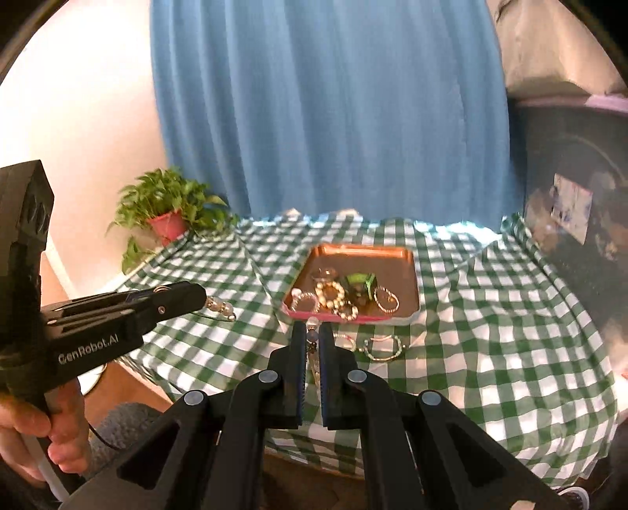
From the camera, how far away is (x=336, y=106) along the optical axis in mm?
596

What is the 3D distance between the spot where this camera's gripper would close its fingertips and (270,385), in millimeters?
58

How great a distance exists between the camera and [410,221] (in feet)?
2.170

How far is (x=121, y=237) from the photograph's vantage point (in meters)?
0.695

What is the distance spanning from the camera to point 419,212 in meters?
0.635

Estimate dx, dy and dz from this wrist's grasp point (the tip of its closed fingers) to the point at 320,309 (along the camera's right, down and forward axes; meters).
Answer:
(0.013, 0.042, 0.309)

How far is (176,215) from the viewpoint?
72.3 centimetres

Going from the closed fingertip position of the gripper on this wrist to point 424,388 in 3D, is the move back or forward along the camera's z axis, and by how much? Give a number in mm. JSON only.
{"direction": "forward", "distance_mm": 136}

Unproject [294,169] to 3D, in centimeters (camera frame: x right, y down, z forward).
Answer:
(-5.8, -31.6, 74.2)

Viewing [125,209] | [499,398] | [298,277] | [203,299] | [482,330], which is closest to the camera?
[203,299]

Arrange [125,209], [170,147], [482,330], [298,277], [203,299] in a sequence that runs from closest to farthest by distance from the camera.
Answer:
[203,299], [482,330], [298,277], [125,209], [170,147]

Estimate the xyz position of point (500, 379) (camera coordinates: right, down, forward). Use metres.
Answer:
(0.269, 0.161, 0.239)

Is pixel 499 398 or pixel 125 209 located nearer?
pixel 499 398

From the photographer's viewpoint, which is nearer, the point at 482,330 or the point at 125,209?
the point at 482,330

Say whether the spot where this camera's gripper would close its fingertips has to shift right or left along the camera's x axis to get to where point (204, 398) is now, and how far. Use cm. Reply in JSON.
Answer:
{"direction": "left", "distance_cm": 3.5}

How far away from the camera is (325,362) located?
8.6 cm

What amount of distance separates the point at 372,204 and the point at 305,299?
1.238ft

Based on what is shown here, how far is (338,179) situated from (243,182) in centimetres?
33.9

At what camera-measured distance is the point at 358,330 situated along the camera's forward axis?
0.379 metres

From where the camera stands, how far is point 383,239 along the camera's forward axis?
0.634 meters

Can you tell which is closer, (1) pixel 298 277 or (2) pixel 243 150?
(1) pixel 298 277

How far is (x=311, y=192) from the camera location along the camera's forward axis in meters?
0.744

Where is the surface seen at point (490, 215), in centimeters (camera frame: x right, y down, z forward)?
(50.6, -14.5, 54.3)

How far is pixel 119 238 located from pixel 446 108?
1.131 m

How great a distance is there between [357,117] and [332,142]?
132 mm

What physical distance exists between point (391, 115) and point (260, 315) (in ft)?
1.903
